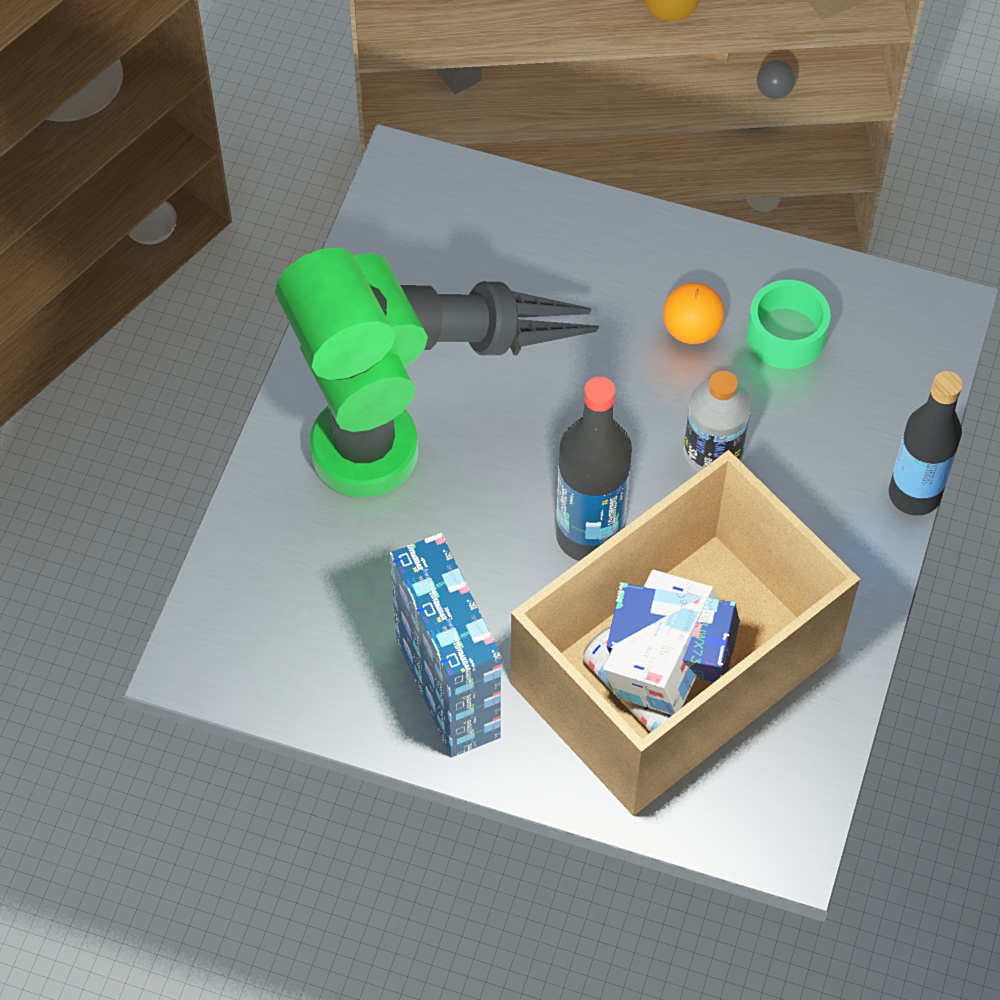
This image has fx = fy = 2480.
Seen from the camera, the bottle at pixel x=928, y=449 lies at a depth of 2.66 metres.
From the lens, the box at pixel x=446, y=644 is about 2.47 metres away.
The z-distance from the camera to the spot at pixel x=66, y=412 is 3.77 metres.
Measured from the camera, the spot at pixel x=611, y=26 is 3.46 metres away.
